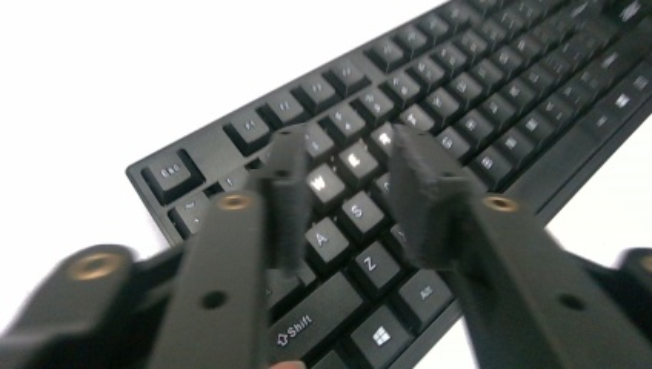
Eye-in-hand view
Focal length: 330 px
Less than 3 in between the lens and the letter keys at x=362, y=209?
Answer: no
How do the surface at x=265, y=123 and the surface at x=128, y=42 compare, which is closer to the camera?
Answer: The surface at x=265, y=123, it seems.
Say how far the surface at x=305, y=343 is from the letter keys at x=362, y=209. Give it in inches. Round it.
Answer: Estimated: 2 in.
